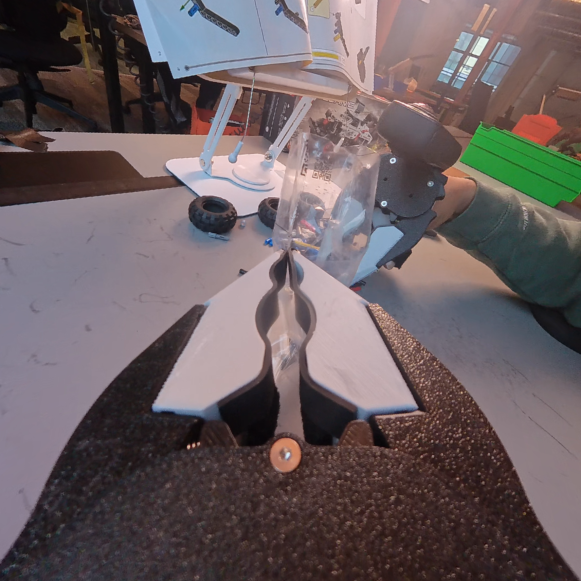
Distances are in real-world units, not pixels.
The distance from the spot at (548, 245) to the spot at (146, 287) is 44 cm.
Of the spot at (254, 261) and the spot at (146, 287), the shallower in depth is the spot at (146, 287).
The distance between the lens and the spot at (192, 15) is 22 cm.
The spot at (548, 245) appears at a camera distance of 32 cm.
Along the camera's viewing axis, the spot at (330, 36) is 32 cm out.
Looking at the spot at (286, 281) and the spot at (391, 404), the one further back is the spot at (286, 281).
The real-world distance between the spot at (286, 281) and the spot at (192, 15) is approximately 25 cm.
